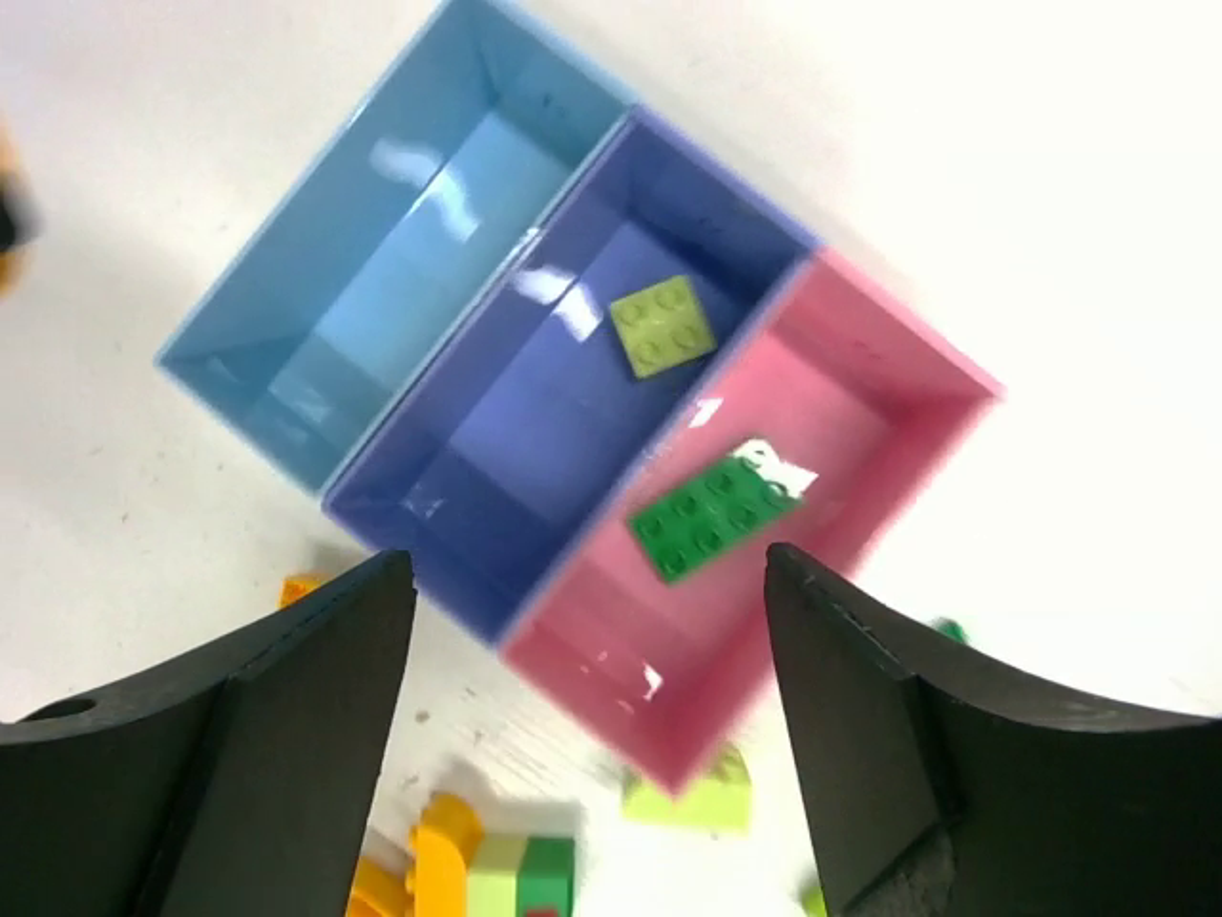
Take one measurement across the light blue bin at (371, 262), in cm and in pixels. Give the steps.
Actual size: about 16.6 cm
Edge pixels: (238, 428), (553, 37)
Apparent size = sqrt((553 - 238)^2 + (428 - 37)^2) = 502 px
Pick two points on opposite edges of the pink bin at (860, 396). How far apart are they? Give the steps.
Actual size: about 16.5 cm
Edge pixels: (585, 725), (910, 315)
Apparent size = sqrt((910 - 585)^2 + (725 - 315)^2) = 523 px
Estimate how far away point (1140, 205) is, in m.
0.305
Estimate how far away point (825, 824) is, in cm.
10.8
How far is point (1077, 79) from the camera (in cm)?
30.7
